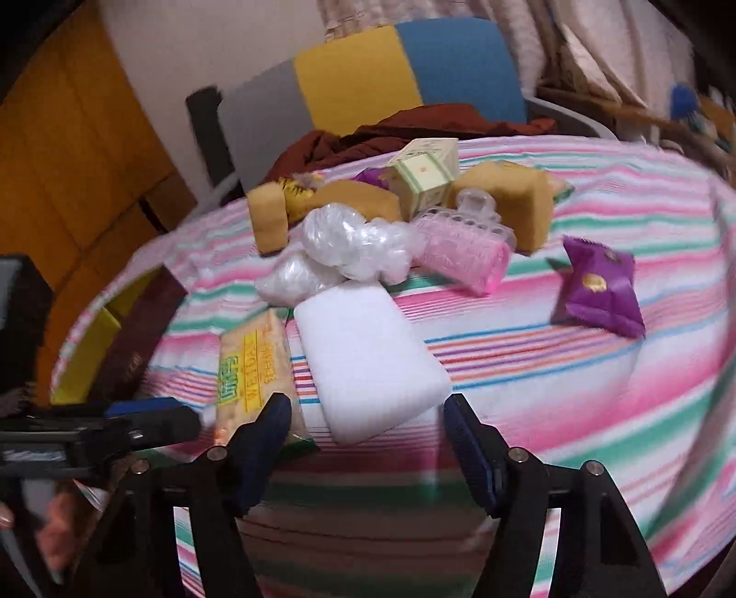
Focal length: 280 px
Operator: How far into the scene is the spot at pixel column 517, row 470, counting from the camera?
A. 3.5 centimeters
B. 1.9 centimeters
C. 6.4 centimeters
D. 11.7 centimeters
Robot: C
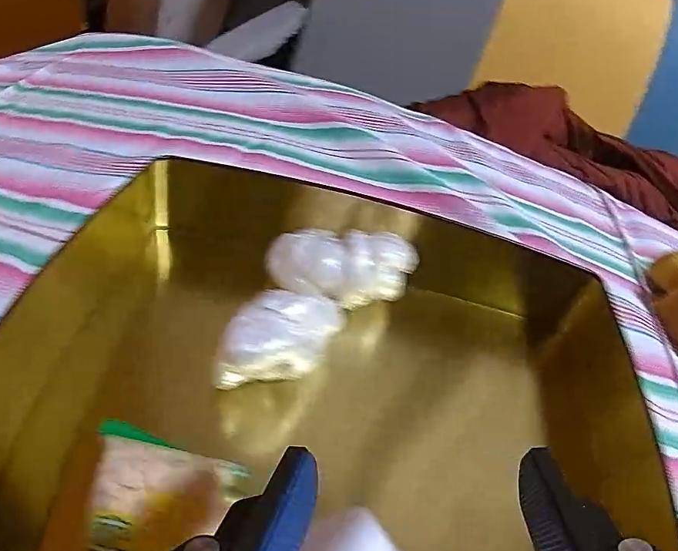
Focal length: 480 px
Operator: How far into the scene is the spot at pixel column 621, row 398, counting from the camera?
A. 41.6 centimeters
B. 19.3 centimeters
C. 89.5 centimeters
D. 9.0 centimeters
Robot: B
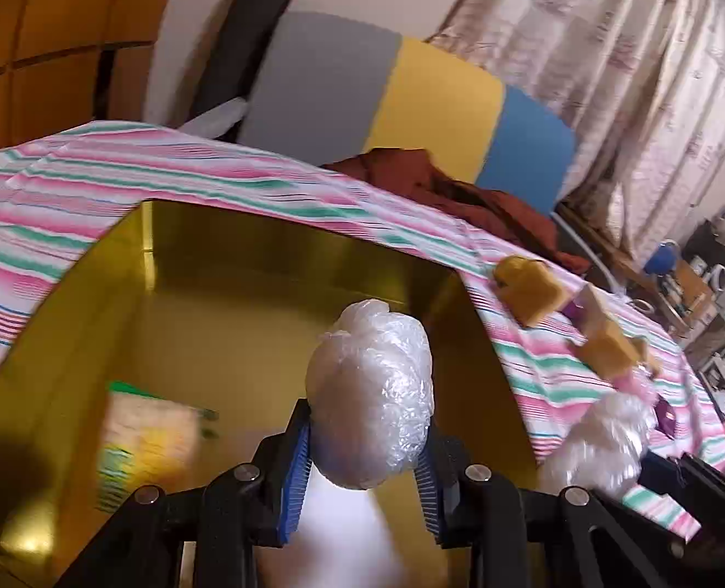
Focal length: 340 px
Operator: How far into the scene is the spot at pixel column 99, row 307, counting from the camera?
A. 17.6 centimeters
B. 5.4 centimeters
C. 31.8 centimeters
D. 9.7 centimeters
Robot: A
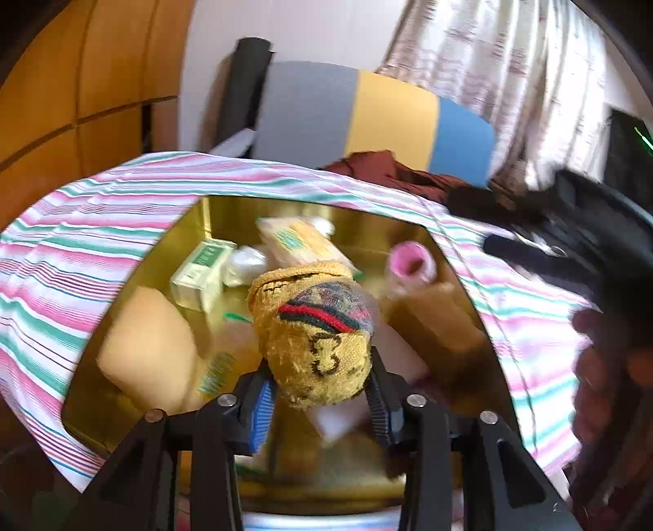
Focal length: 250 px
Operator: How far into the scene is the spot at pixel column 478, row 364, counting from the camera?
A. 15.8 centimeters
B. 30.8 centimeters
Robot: A
